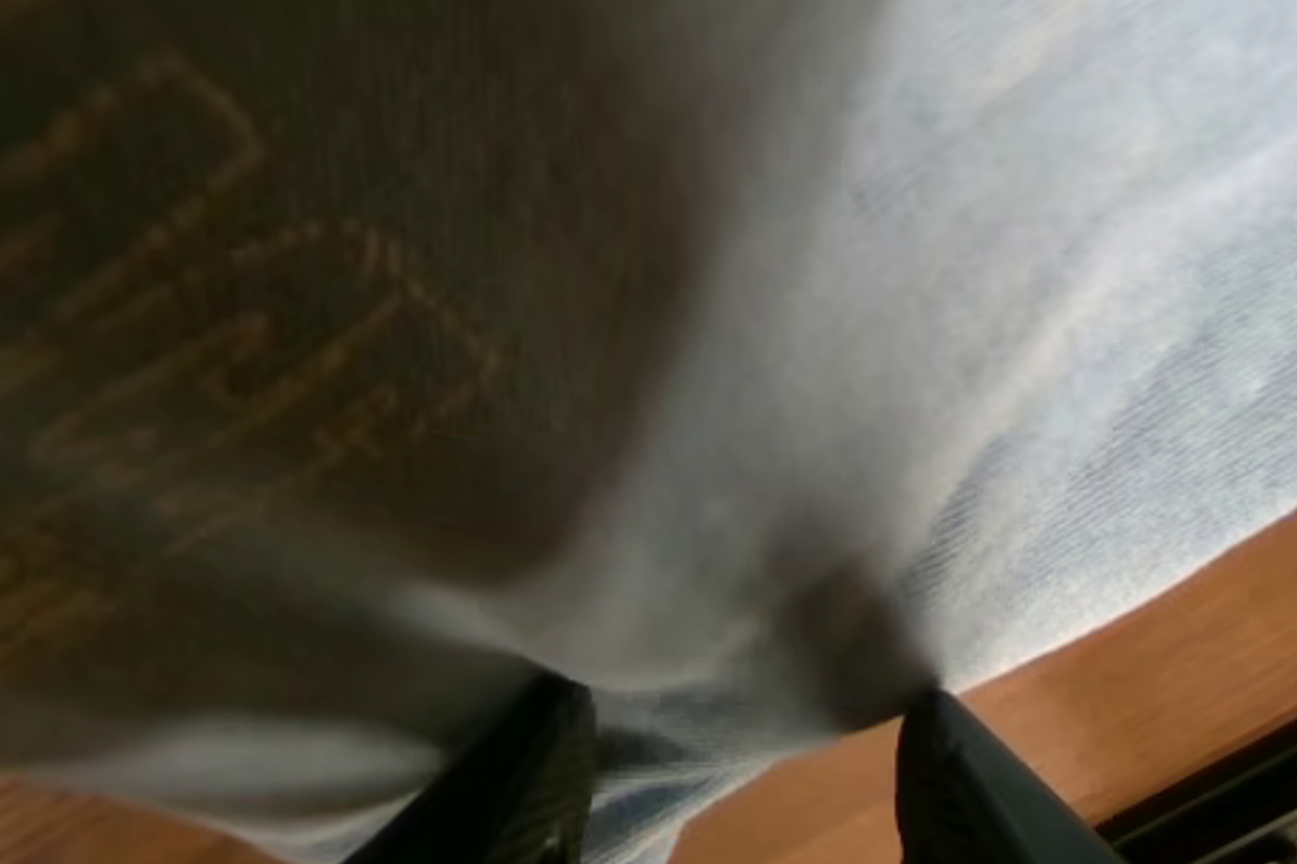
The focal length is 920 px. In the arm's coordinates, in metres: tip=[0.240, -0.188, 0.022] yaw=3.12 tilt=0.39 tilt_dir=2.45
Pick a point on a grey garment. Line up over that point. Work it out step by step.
Grey garment: pixel (972, 216)
Spot straight below the gripper: (719, 647)
Offset right in the image ~ 0.026 m
Offset up in the image ~ 0.048 m
Image right, in the arm's axes = (cos(yaw), sin(yaw)) = (cos(3.12), sin(3.12)) = (-1.000, 0.022)
Image up, in the arm's axes = (-sin(yaw), cos(yaw)) = (-0.022, -1.000)
Move = offset right * image right + offset up * image up = 0.026 * (-1.000, 0.022) + 0.048 * (-0.022, -1.000) = (-0.027, -0.047) m
Goal = tip + move = (0.240, -0.188) + (-0.027, -0.047) = (0.213, -0.235) m
Distance to move = sqrt((-0.027)**2 + (-0.047)**2) = 0.054 m
Lined up before the move (within 0.02 m)? 0.054 >= 0.02, so no
